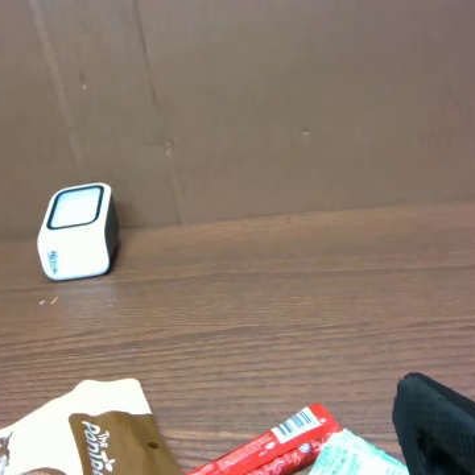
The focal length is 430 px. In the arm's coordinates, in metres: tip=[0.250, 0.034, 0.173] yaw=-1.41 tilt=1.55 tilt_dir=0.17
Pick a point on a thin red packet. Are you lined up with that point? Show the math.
Thin red packet: pixel (281, 450)
Going straight down, the gripper lands: below the image
Offset right in the image ≈ 0.027 m
Offset up in the image ≈ 0.116 m
Image right, in the arm's axes = (cos(yaw), sin(yaw)) = (cos(-1.41), sin(-1.41)) = (0.160, -0.987)
Image up, in the arm's axes = (-sin(yaw), cos(yaw)) = (0.987, 0.160)
Move = offset right · image right + offset up · image up = 0.027 · (0.160, -0.987) + 0.116 · (0.987, 0.160) = (0.119, -0.008) m
Target = tip + move = (0.250, 0.034) + (0.119, -0.008) = (0.369, 0.026) m
Distance to move = √(0.119² + (-0.008)²) = 0.119 m
Lined up (within 0.02 m)? 0.119 ≥ 0.02, so no
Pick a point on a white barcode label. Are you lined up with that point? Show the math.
White barcode label: pixel (302, 422)
Going straight down, the gripper lands: below the image
Offset right in the image ≈ 0.044 m
Offset up in the image ≈ 0.136 m
Image right, in the arm's axes = (cos(yaw), sin(yaw)) = (cos(-1.41), sin(-1.41)) = (0.160, -0.987)
Image up, in the arm's axes = (-sin(yaw), cos(yaw)) = (0.987, 0.160)
Move = offset right · image right + offset up · image up = 0.044 · (0.160, -0.987) + 0.136 · (0.987, 0.160) = (0.141, -0.022) m
Target = tip + move = (0.250, 0.034) + (0.141, -0.022) = (0.391, 0.012) m
Distance to move = √(0.141² + (-0.022)²) = 0.143 m
Lined up (within 0.02 m)? 0.143 ≥ 0.02, so no
